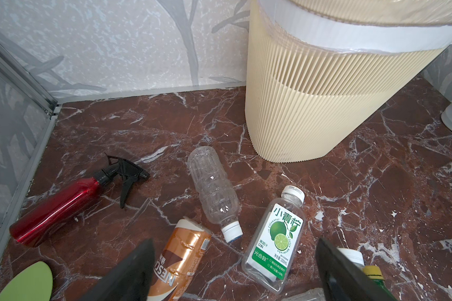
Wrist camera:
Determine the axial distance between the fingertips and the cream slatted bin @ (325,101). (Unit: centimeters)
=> I'd say 17 cm.
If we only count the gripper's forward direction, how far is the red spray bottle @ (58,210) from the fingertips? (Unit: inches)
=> I'd say 6 in.
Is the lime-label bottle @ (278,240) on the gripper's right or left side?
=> That's right.
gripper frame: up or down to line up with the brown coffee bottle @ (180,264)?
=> You'd move down.
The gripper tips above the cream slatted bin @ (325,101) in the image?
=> No.
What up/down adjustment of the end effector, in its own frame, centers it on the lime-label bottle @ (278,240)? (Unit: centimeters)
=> You'd move 16 cm down.
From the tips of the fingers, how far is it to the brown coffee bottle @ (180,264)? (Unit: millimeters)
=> About 193 mm.
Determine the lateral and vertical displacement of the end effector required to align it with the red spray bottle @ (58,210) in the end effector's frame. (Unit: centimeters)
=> The alignment correction needed for the red spray bottle @ (58,210) in the gripper's frame is 28 cm left and 12 cm down.
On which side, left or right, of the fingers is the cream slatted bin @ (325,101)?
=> Right, that's it.
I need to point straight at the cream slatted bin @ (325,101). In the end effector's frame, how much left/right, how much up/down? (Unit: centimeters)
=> Move the gripper 12 cm right and 4 cm up.
